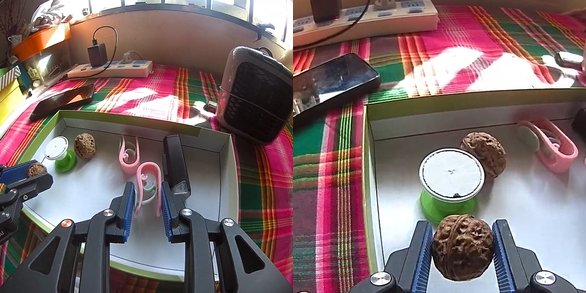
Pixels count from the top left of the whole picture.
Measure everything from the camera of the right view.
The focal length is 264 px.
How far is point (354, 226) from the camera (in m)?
0.147
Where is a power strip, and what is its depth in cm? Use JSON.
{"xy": [370, 26], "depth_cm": 29.6}
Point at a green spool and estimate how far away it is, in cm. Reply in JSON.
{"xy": [452, 183], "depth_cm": 13.3}
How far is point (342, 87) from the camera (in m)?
0.213
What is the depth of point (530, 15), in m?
0.420
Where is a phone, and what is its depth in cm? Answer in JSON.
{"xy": [301, 99], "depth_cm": 20.0}
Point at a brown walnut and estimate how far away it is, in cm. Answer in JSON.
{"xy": [463, 247], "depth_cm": 10.3}
